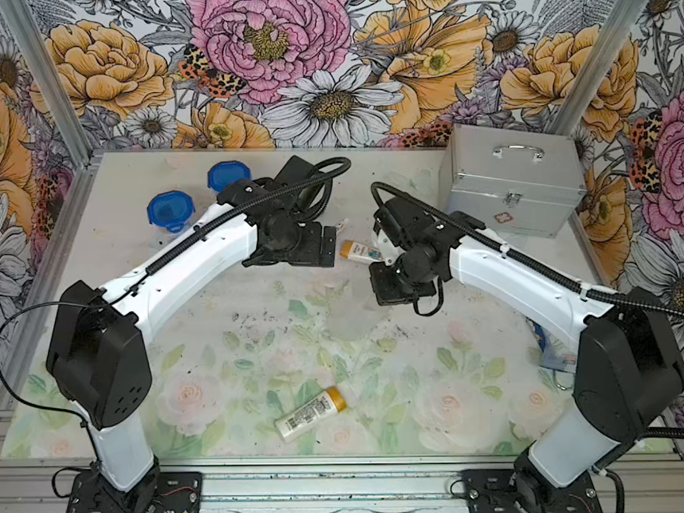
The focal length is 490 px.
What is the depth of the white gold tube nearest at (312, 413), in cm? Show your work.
Opposite edges: (280, 431), (344, 395)
Physical span ≈ 12.3 cm
Apparent span = sqrt((344 - 280)^2 + (431 - 395)^2) = 73 px
Distance from the camera = focal length * physical span / apparent span = 490 * 12.3 / 73 = 82.6 cm
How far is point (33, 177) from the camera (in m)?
1.055
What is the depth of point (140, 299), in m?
0.479
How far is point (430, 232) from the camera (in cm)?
63.5
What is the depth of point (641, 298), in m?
0.478
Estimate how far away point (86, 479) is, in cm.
76.5
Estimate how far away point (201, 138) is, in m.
1.254
